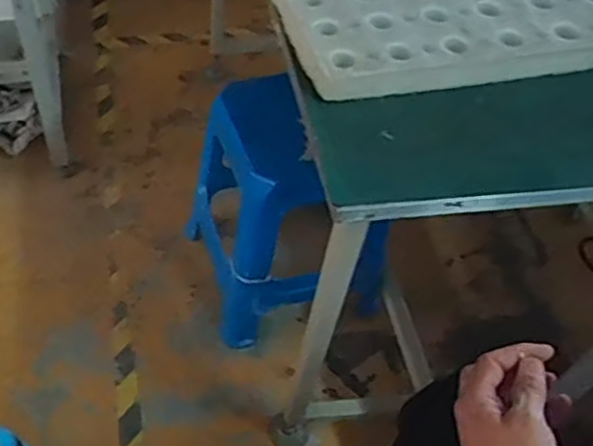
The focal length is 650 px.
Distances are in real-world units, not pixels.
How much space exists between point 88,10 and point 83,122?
0.685 metres

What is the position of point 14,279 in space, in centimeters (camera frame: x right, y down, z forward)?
(-65.9, 13.2, 143.2)

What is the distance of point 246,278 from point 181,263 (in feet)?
0.929

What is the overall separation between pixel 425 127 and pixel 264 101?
0.438m

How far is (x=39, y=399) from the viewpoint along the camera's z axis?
1.212m

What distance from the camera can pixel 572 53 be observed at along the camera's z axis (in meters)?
0.905

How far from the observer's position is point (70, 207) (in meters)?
1.538

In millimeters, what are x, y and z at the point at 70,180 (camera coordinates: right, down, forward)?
(-568, -108, 1570)

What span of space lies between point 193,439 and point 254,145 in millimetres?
580

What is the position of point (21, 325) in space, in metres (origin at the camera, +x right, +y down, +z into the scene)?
(-0.587, 0.220, 1.308)

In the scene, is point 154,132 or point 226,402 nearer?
point 226,402

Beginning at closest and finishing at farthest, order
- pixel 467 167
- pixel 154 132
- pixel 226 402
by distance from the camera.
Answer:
pixel 467 167 → pixel 226 402 → pixel 154 132

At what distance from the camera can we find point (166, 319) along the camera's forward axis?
139.0 cm

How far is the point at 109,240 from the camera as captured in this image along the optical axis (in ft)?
4.989

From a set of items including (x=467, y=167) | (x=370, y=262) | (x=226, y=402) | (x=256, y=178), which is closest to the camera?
(x=467, y=167)

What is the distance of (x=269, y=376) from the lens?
1.367 meters

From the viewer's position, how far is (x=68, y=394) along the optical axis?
1237mm

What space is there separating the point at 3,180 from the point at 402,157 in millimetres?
1154

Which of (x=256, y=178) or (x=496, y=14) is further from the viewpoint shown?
(x=256, y=178)

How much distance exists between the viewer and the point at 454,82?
851 mm

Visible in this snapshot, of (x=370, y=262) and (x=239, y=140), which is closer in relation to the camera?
(x=239, y=140)

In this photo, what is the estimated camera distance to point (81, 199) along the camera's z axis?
155.0 cm

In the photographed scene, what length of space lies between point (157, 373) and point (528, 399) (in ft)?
3.118
